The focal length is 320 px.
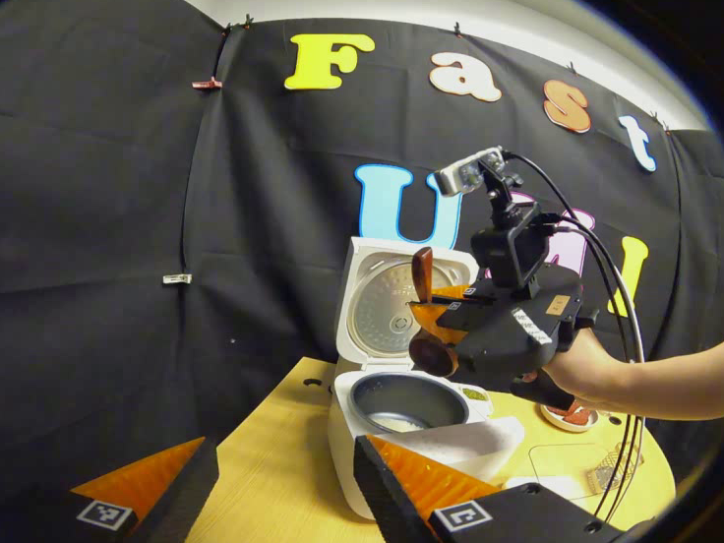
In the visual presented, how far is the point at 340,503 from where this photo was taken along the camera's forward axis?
0.348 meters

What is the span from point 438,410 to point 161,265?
817 millimetres

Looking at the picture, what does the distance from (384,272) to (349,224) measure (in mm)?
422

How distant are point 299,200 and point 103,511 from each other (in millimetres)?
925

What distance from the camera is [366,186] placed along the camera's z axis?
2.939ft

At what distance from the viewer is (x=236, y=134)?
86.9 cm

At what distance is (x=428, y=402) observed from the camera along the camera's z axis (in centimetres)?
56.3

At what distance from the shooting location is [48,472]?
0.976 ft

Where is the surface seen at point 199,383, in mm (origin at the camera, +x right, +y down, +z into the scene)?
(-536, 431, 894)

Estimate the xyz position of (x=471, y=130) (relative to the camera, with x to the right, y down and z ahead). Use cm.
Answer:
(37.3, -49.9, 86.3)

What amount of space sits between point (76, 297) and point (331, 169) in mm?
792

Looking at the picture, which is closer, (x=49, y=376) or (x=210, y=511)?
(x=210, y=511)

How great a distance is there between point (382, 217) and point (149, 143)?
698mm

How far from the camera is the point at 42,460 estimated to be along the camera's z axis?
11.62 inches

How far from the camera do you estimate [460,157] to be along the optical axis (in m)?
0.877

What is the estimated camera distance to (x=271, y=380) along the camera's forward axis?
0.958 meters

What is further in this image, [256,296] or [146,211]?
[256,296]

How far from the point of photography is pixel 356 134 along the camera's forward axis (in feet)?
2.891

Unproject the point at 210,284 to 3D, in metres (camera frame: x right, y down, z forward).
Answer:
(-0.467, 0.042, 0.889)

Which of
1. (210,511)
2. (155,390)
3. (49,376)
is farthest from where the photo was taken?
(155,390)

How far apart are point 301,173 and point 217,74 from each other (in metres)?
0.560

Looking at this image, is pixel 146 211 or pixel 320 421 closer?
pixel 320 421

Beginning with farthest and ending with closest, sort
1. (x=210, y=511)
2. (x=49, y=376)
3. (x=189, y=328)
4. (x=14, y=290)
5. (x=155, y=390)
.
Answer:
(x=189, y=328) > (x=155, y=390) > (x=49, y=376) > (x=14, y=290) > (x=210, y=511)
